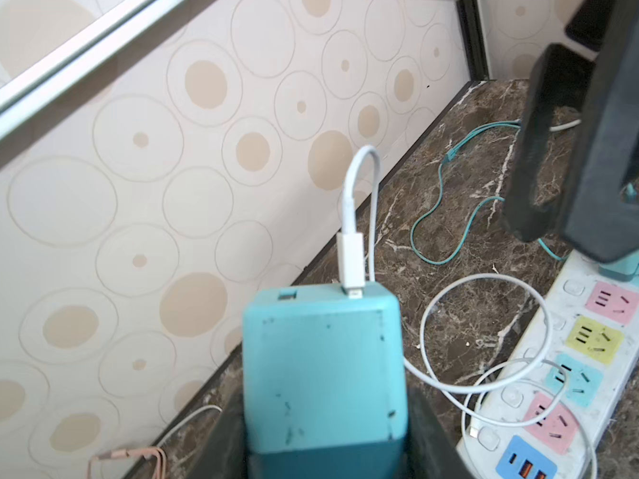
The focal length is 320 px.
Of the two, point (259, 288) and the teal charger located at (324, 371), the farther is point (259, 288).
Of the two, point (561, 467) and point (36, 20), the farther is point (36, 20).
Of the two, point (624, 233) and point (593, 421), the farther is point (593, 421).
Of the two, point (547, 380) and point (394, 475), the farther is point (547, 380).
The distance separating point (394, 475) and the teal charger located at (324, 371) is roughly 2.9 centimeters.
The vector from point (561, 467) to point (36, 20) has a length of 62.0 centimeters.
